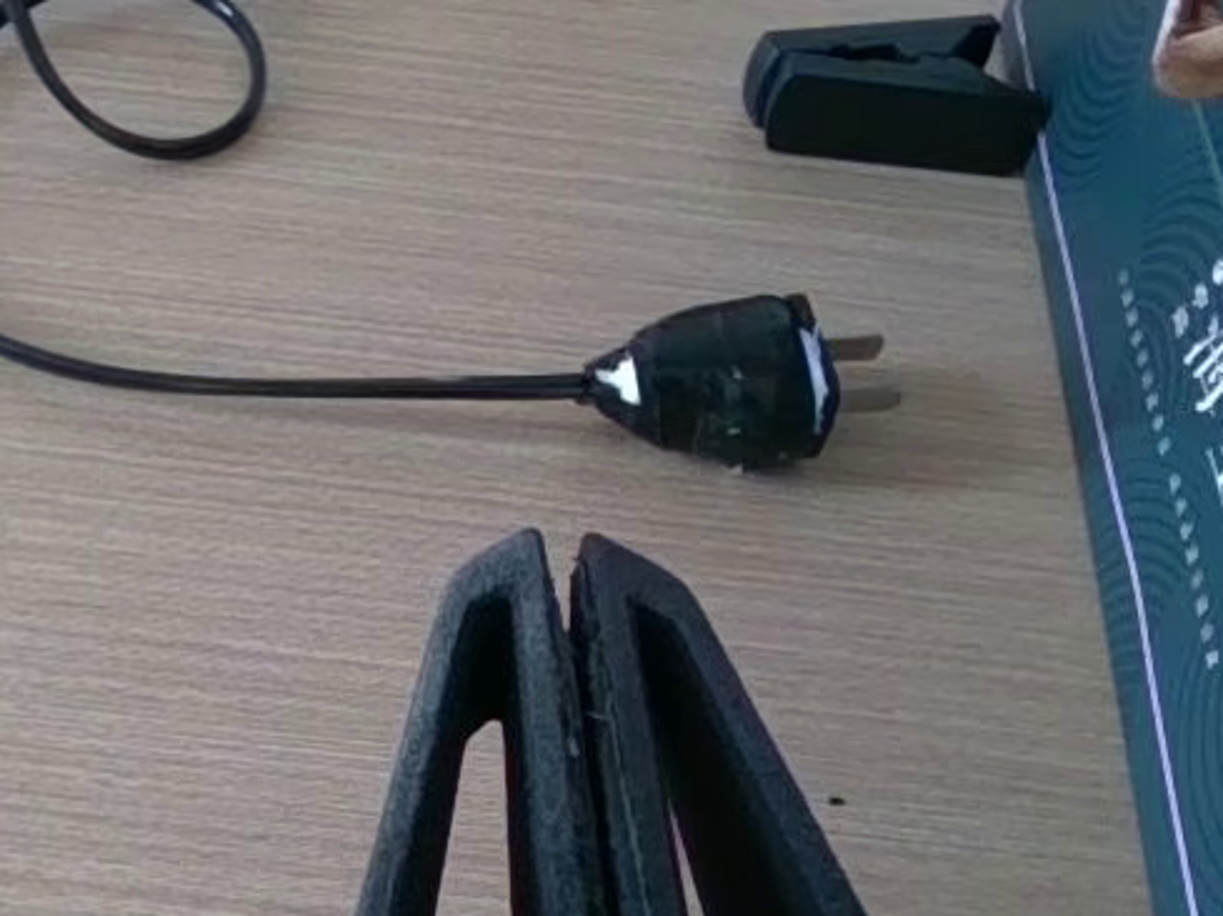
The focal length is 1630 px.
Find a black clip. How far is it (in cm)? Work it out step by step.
Position in the image: (859, 91)
Edges: (746, 96), (1039, 96)
Span in the image = 1039 − 746 = 293 px
Actual span ≈ 5.2 cm
Depth = focal length × actual span / span in the image = 1630 × 5.2 / 293 = 28.9 cm
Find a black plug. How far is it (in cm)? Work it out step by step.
Position in the image: (726, 384)
Edges: (722, 305), (756, 466)
Span in the image = √((756 − 722)² + (466 − 305)²) = 165 px
Actual span ≈ 2.5 cm
Depth = focal length × actual span / span in the image = 1630 × 2.5 / 165 = 24.7 cm
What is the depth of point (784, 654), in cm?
23.9
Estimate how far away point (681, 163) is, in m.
0.283
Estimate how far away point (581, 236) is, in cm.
27.3
